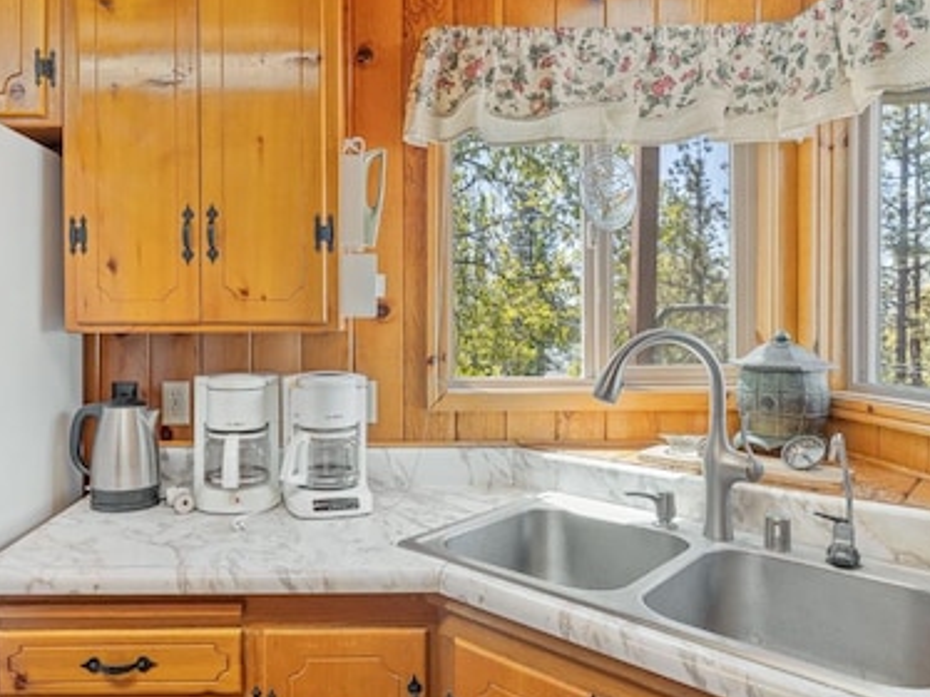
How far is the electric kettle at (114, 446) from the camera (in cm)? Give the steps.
Opposite edges: (116, 381), (115, 512)
True span ≈ 30.8 cm
Span in the image = √((116 − 115)² + (512 − 381)²) = 131 px
Focal length ≈ 670 px
Depth = focal length × true span ÷ span in the image = 670 × 30.8 ÷ 131 = 157.5 cm
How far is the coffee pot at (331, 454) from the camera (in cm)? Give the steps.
Opposite edges: (325, 371), (328, 517)
True span ≈ 33.8 cm
Span in the image = √((328 − 325)² + (517 − 371)²) = 146 px
Depth = focal length × true span ÷ span in the image = 670 × 33.8 ÷ 146 = 155.1 cm
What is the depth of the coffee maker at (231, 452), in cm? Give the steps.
Opposite edges: (236, 373), (236, 514)
True span ≈ 32.8 cm
Span in the image = 514 − 373 = 141 px
Depth = focal length × true span ÷ span in the image = 670 × 32.8 ÷ 141 = 155.9 cm
